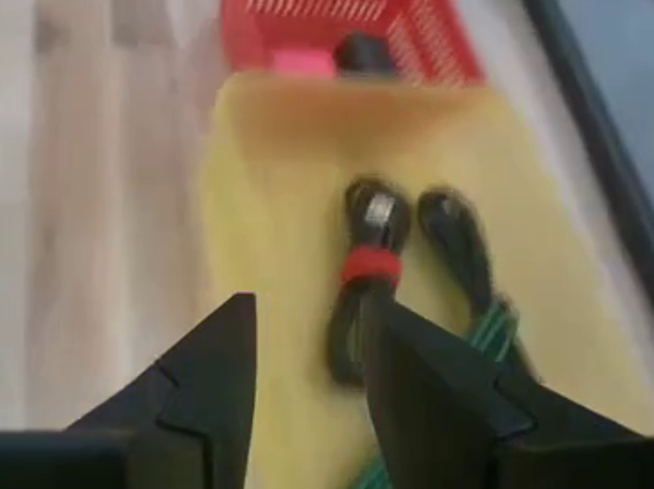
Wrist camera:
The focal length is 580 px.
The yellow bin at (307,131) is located 23.3 centimetres from the end effector's fingertips.
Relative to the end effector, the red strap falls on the right.
